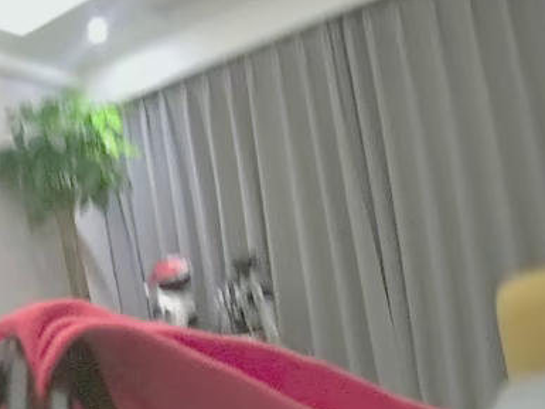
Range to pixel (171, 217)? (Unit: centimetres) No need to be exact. About 424 cm from the camera.
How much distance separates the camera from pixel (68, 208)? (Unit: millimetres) 3604 mm or so.
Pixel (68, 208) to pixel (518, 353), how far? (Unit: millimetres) Close to 2103 mm.
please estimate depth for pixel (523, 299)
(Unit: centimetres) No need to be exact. Around 283 cm.
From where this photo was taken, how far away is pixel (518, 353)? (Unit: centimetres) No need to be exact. I'd estimate 279 cm.
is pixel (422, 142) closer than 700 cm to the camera Yes.
